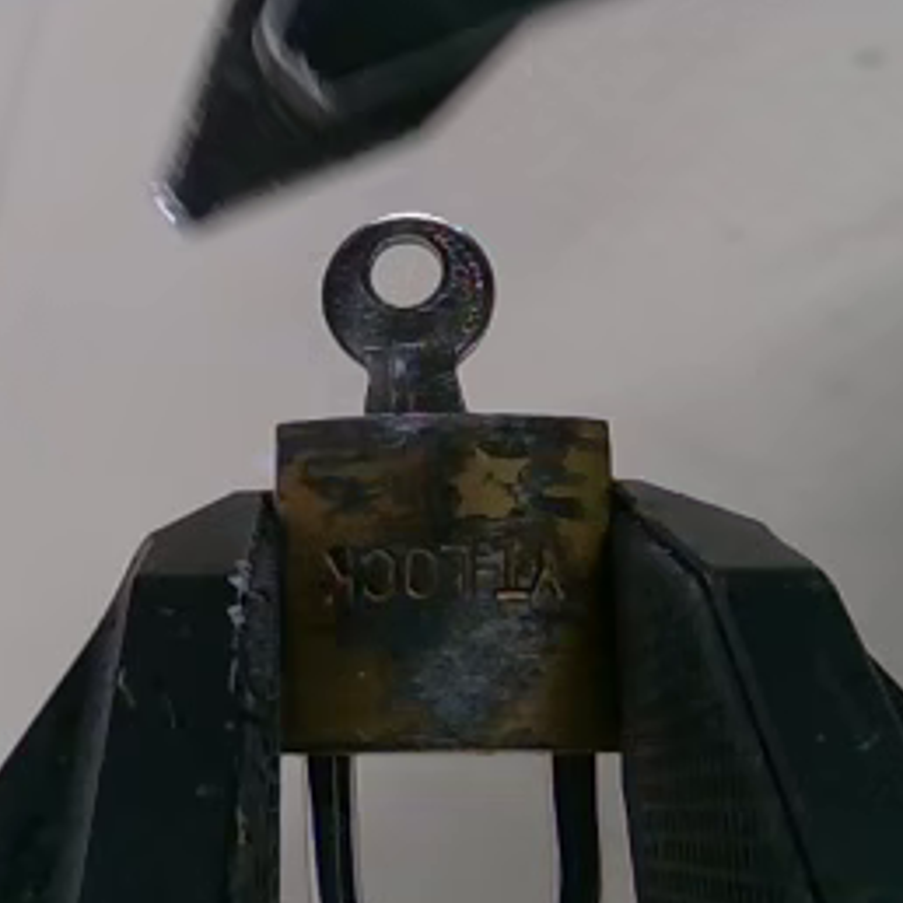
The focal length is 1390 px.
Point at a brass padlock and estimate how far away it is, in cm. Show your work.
Location: (442, 526)
Opposite edges: (277, 490), (606, 481)
Span in the image = sqrt((606 - 277)^2 + (490 - 481)^2) = 329 px
True span ≈ 2.3 cm
Distance from the camera = focal length * true span / span in the image = 1390 * 2.3 / 329 = 9.7 cm
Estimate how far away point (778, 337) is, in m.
0.239
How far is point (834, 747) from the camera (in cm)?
6.6
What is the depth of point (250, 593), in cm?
8.0
